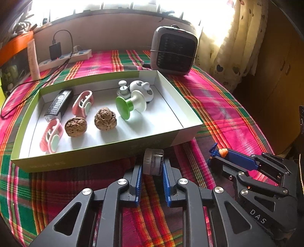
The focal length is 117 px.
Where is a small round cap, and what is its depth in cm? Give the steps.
Pixel: (153, 161)
Edges: (143, 161), (163, 163)
Apparent span = sqrt((163 - 143)**2 + (163 - 161)**2) = 20 px
Physical span ~ 1.9 cm
Depth = focal length * physical span / apparent span = 117 * 1.9 / 20 = 11.1 cm
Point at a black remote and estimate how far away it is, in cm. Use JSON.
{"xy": [59, 102], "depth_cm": 13.1}
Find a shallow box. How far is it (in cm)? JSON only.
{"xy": [161, 139], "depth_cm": 12.0}
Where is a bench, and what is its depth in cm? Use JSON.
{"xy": [218, 106], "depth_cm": 23.5}
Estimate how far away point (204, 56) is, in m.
0.573
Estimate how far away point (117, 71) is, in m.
0.263
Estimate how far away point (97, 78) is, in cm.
17.5
